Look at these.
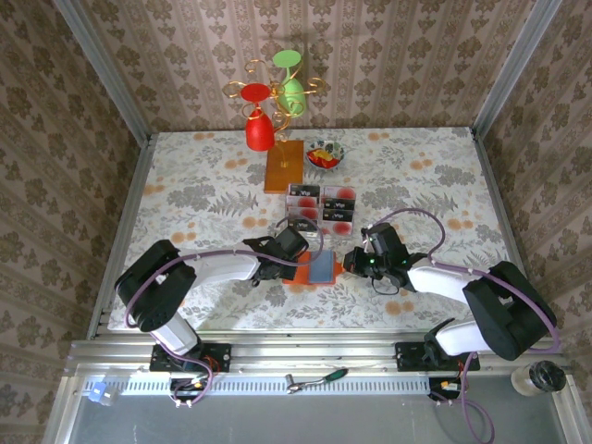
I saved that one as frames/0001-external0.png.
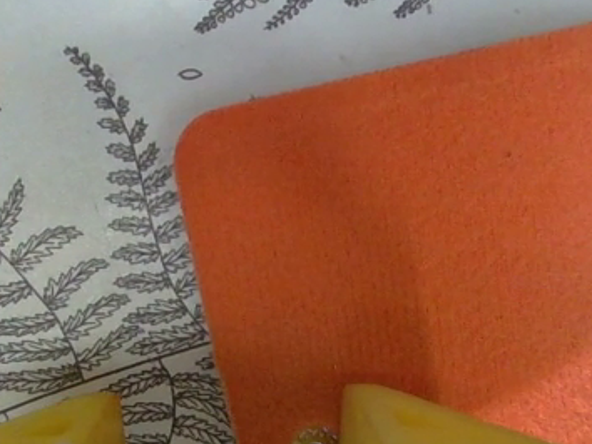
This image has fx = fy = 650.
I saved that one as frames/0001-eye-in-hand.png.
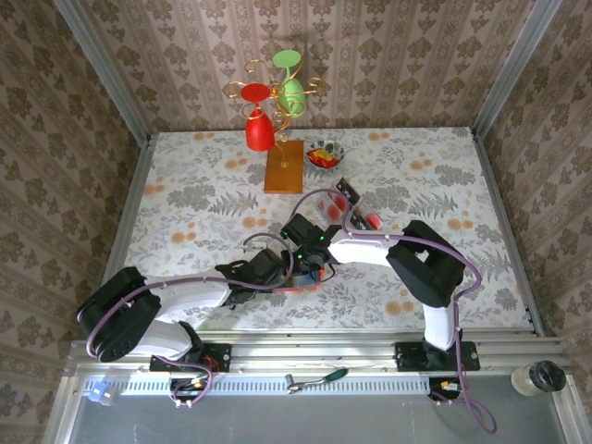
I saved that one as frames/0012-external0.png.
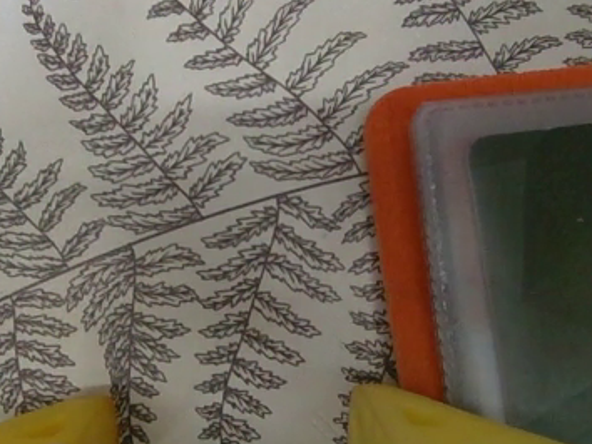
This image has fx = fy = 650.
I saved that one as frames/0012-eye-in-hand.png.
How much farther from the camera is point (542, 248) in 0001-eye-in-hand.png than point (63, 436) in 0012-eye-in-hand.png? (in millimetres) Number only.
22
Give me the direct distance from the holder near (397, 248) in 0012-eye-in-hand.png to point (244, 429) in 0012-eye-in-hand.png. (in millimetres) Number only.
34
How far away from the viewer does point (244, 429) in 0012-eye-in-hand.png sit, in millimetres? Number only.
97
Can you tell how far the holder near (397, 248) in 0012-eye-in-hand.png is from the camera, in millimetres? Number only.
95
